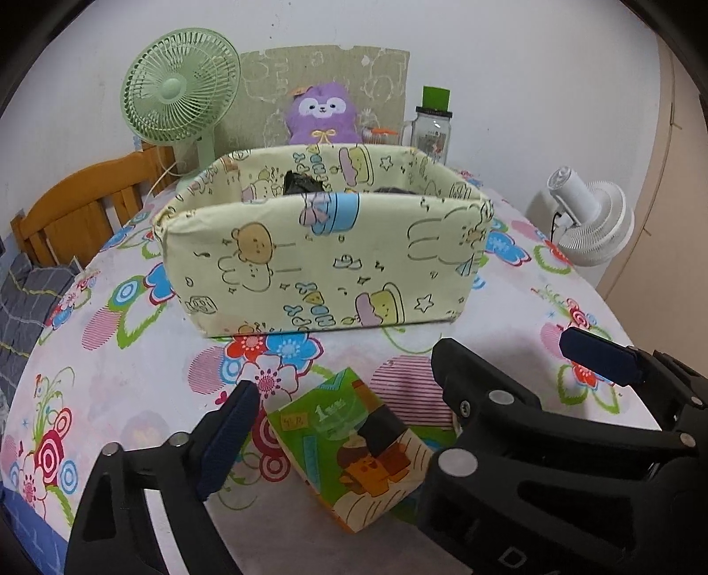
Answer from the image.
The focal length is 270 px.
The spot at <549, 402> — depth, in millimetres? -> 149 millimetres
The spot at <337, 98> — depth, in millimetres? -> 419 millimetres
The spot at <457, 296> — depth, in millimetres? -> 179 millimetres
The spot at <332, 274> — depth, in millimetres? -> 149 millimetres
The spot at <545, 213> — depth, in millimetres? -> 700 millimetres
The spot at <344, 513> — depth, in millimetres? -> 89 millimetres
